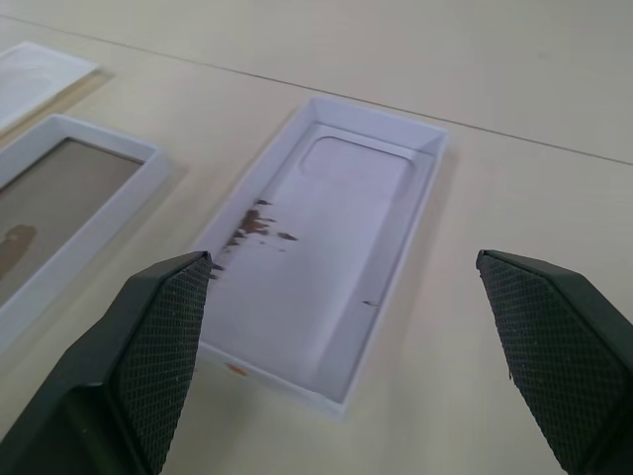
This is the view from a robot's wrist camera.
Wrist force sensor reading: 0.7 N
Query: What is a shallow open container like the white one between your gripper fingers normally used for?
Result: It is normally used for holding or organizing small items.
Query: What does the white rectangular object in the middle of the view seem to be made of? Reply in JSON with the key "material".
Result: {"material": "plastic"}
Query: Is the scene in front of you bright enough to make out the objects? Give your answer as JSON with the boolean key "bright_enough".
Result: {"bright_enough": true}
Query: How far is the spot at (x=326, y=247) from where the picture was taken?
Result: About 9 in
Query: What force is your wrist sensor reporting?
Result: 0.7 N
